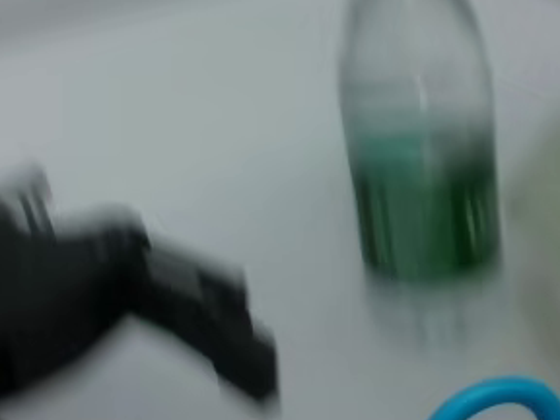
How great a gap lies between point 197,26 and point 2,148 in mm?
184

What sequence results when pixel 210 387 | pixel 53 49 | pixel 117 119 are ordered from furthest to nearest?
pixel 53 49
pixel 117 119
pixel 210 387

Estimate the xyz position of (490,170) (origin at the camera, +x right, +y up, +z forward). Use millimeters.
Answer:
(82, 15, 453)

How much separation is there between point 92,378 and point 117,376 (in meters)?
0.01

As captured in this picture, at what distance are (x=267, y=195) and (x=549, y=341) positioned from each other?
0.18 meters

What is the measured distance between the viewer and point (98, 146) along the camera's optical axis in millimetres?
677

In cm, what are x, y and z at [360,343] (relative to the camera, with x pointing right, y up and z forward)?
(3.4, -5.6, 49.3)

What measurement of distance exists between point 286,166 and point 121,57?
206 millimetres

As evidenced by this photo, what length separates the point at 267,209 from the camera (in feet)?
1.95

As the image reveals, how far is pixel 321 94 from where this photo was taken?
27.33 inches

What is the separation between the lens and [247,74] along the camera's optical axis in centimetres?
73.2

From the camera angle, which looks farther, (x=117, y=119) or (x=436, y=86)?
(x=117, y=119)

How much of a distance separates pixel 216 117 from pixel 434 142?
0.904 ft

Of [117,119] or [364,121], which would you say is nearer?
[364,121]

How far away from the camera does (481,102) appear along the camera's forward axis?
1.434ft

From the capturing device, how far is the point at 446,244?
0.45 metres

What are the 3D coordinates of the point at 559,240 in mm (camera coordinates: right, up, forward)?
(111, -12, 467)

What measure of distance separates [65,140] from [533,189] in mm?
314

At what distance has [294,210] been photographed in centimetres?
58.9

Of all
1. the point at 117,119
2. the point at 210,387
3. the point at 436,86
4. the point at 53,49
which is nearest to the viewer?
the point at 436,86

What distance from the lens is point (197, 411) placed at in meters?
0.47

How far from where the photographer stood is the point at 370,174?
0.45 m

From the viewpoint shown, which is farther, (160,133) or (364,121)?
(160,133)
